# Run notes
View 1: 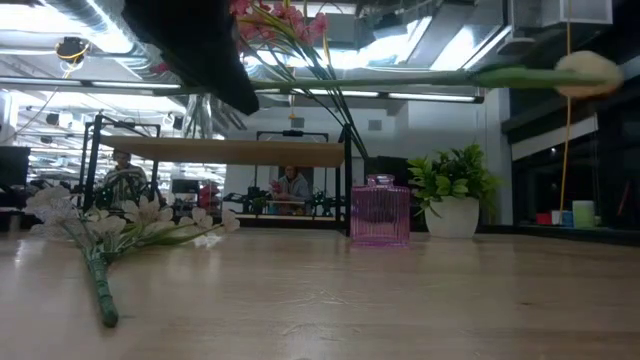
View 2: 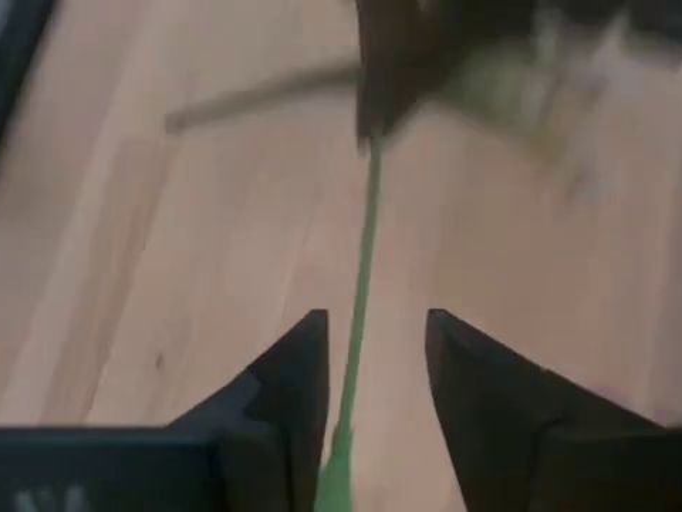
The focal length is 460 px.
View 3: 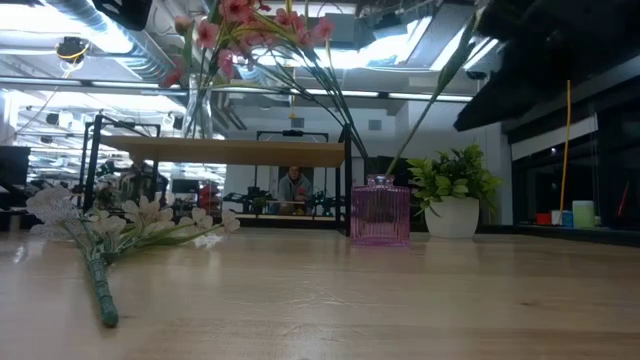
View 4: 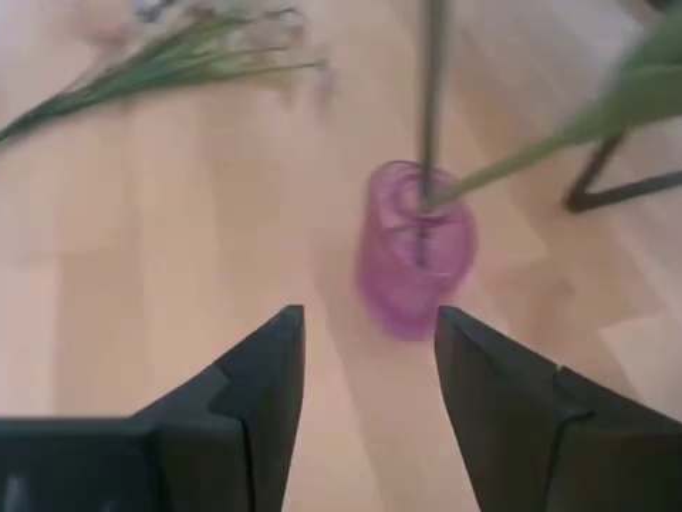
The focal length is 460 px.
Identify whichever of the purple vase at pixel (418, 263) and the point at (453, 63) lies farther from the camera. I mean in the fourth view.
the point at (453, 63)
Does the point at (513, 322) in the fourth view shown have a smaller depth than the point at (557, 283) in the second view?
yep
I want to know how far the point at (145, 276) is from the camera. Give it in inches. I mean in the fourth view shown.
about 10.1 in
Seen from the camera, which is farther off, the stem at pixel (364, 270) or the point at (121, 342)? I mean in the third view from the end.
the stem at pixel (364, 270)
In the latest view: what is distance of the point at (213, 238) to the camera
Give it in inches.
about 10.8 in
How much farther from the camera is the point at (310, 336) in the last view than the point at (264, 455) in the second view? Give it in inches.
7.1 in
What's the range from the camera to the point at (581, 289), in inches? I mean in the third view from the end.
about 13.7 in
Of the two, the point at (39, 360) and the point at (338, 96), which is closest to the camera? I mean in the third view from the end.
the point at (39, 360)
